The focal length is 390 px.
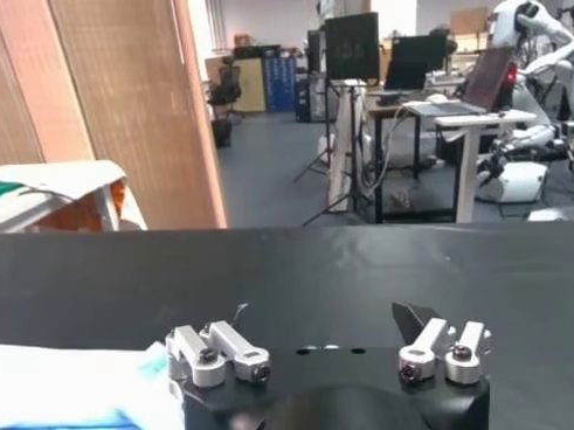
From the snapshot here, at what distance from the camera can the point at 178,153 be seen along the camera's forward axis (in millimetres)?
2070

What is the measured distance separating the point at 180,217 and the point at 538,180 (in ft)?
7.836

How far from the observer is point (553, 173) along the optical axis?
3.173 m

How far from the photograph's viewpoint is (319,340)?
0.406 meters

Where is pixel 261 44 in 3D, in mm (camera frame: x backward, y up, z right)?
(-6276, 2748, -409)

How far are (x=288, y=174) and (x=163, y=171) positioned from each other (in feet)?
6.267

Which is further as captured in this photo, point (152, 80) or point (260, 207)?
point (260, 207)

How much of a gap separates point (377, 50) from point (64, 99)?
157.8 cm

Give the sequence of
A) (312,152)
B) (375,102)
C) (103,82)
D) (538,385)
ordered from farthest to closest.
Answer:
(312,152)
(375,102)
(103,82)
(538,385)

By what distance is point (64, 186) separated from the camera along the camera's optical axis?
110.5 centimetres

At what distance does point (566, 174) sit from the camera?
3.117 metres

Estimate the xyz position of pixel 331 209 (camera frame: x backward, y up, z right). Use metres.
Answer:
(-2.775, 0.037, 0.324)

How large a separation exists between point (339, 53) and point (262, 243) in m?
1.822

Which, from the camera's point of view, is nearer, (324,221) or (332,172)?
(324,221)

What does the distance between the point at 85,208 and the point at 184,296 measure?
99.3cm

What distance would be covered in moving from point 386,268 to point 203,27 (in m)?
6.410

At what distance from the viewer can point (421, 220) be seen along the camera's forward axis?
259.8cm

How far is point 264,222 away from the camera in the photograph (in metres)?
2.851

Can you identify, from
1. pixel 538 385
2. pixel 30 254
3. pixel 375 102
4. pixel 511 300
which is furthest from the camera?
pixel 375 102

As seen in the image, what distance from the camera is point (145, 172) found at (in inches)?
80.53

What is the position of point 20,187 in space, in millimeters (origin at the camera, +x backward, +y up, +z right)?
(-1037, 72, -701)

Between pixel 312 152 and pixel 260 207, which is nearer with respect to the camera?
pixel 260 207

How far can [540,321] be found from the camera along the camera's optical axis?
0.395 metres
